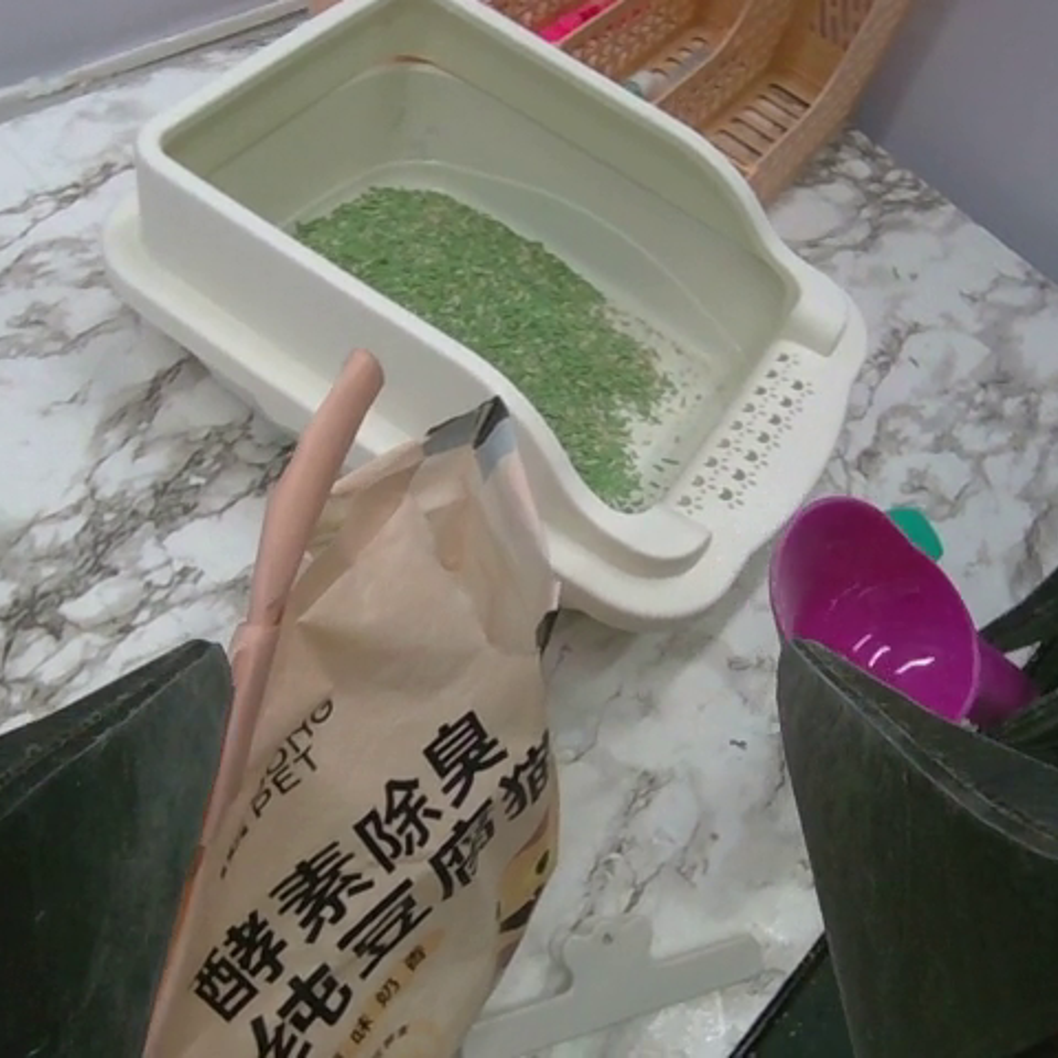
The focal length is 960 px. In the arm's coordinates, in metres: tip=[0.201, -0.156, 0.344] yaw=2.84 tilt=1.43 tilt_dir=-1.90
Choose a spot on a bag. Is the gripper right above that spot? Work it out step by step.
Bag: pixel (378, 858)
Spot straight below the gripper: (415, 867)
Offset right in the image ≈ -0.011 m
Offset up in the image ≈ 0.001 m
Image right, in the arm's axes = (cos(yaw), sin(yaw)) = (cos(2.84), sin(2.84)) = (-0.955, 0.297)
Image up, in the arm's axes = (-sin(yaw), cos(yaw)) = (-0.297, -0.955)
Move = offset right · image right + offset up · image up = -0.011 · (-0.955, 0.297) + 0.001 · (-0.297, -0.955) = (0.010, -0.004) m
Goal = tip + move = (0.201, -0.156) + (0.010, -0.004) = (0.211, -0.160) m
Length of the move = √(0.010² + (-0.004)²) = 0.011 m
Lined up (within 0.02 m)? 0.011 < 0.02, so yes
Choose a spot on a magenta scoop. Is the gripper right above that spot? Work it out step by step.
Magenta scoop: pixel (865, 596)
Spot straight below the gripper: (415, 867)
Offset right in the image ≈ 0.123 m
Offset up in the image ≈ 0.072 m
Image right, in the arm's axes = (cos(yaw), sin(yaw)) = (cos(2.84), sin(2.84)) = (-0.955, 0.297)
Image up, in the arm's axes = (-sin(yaw), cos(yaw)) = (-0.297, -0.955)
Move = offset right · image right + offset up · image up = 0.123 · (-0.955, 0.297) + 0.072 · (-0.297, -0.955) = (-0.139, -0.032) m
Goal = tip + move = (0.201, -0.156) + (-0.139, -0.032) = (0.062, -0.188) m
Length of the move = √((-0.139)² + (-0.032)²) = 0.143 m
Lined up (within 0.02 m)? 0.143 ≥ 0.02, so no
